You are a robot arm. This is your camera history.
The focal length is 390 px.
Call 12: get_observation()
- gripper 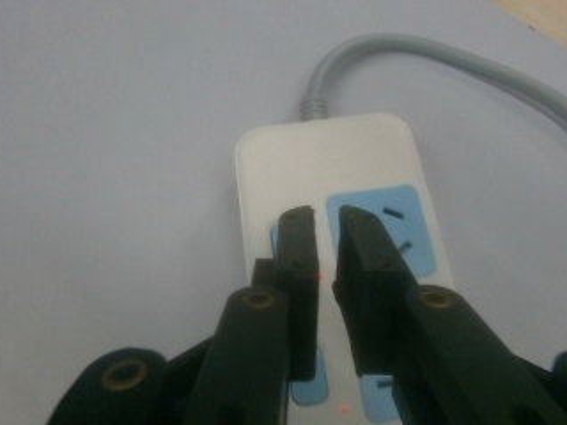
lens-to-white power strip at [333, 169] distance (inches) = 5.7
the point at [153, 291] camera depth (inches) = 6.3
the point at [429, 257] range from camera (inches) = 5.2
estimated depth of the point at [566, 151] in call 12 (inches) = 7.1
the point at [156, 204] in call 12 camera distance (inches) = 6.8
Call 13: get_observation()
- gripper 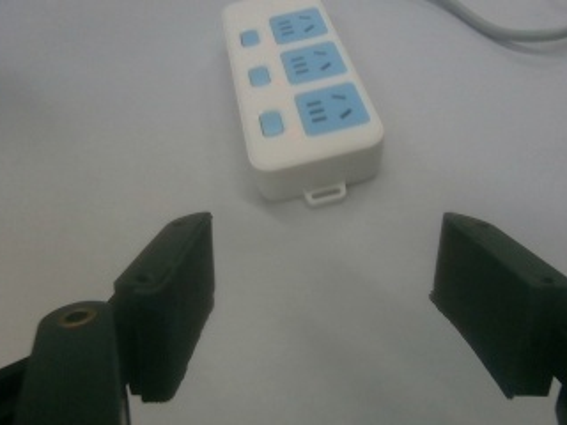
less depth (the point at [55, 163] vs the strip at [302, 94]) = strip at [302, 94]
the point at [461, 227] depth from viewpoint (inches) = 3.5
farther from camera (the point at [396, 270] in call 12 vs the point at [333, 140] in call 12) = point at [333, 140] in call 12
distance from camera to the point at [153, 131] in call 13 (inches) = 10.3
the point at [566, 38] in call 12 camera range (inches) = 8.8
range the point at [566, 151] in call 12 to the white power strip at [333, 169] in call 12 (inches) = 4.8
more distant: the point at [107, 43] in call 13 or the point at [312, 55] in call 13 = point at [107, 43] in call 13
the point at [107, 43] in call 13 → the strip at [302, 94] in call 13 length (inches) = 8.4
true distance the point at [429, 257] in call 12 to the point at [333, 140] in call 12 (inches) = 2.2
